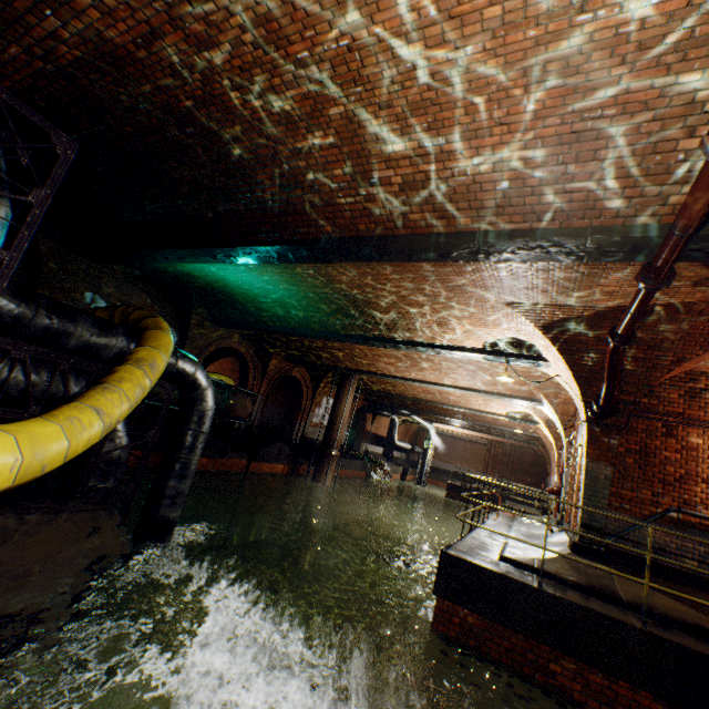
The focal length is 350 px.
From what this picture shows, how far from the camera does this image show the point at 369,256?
5855 millimetres

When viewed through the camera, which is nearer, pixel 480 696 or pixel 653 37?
pixel 653 37

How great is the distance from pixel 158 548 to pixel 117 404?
4.15 m

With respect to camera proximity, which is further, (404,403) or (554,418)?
(404,403)

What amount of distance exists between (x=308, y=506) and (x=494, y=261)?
15839 mm

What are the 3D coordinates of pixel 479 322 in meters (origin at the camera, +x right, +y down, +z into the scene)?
(2.92, -0.74, 8.30)

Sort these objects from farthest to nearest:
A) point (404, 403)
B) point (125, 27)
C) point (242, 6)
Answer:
point (404, 403)
point (125, 27)
point (242, 6)

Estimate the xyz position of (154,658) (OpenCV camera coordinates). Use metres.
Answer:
(-1.22, 1.85, 2.16)

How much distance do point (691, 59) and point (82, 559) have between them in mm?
5849

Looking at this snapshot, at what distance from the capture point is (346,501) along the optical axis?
2427 cm

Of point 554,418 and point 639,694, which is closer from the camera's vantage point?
point 639,694

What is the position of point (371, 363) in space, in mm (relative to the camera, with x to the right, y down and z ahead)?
(742, 407, 15312)

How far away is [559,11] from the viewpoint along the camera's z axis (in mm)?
2629

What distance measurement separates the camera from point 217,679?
9.03 m

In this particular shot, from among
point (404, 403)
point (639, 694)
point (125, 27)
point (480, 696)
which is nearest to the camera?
point (125, 27)

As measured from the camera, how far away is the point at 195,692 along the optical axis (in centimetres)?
855

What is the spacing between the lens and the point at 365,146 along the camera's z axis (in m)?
4.24

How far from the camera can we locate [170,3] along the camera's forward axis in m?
3.24

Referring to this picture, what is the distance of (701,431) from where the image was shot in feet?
22.4

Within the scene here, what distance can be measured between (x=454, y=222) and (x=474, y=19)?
85.3 inches

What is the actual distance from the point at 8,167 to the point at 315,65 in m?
7.67

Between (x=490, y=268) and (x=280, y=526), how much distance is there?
57.4 feet

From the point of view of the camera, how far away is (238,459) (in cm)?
1528
